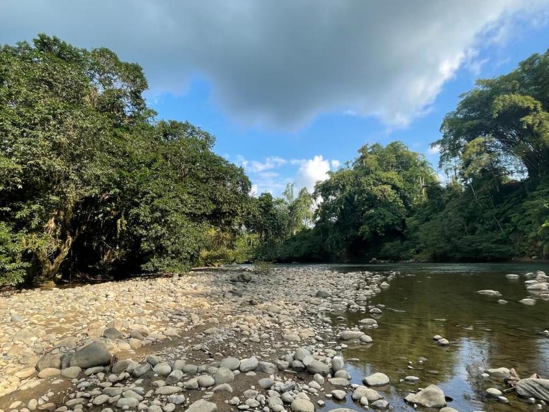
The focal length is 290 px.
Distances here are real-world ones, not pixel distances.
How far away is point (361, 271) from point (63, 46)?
25.6 meters

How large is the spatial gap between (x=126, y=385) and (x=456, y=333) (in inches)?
238

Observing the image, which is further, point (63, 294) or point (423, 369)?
point (63, 294)

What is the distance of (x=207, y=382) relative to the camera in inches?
158

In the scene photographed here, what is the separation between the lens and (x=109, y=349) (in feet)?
17.3

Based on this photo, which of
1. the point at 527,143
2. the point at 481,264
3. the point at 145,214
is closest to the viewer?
the point at 145,214

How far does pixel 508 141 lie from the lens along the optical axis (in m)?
29.6

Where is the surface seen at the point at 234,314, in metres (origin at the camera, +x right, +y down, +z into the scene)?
(-1.09, 2.95, 8.06)

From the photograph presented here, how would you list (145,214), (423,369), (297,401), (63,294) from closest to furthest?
1. (297,401)
2. (423,369)
3. (63,294)
4. (145,214)

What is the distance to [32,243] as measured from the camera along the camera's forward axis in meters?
9.36

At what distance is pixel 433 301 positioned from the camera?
9.32 metres

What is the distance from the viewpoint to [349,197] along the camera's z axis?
36.6 meters

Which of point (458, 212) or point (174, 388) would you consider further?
point (458, 212)

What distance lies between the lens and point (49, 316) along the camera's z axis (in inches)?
269

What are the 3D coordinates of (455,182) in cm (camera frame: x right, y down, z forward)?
(2065, -274, 3348)

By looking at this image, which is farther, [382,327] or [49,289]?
[49,289]

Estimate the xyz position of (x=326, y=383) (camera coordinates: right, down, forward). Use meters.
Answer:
(0.72, 2.45, 4.10)

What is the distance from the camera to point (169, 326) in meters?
6.72

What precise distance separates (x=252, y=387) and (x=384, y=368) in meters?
2.03

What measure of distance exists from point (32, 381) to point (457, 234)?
31244 millimetres

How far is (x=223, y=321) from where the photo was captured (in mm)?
7353

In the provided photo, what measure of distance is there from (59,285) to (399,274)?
17513 mm

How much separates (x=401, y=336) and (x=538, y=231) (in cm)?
2147
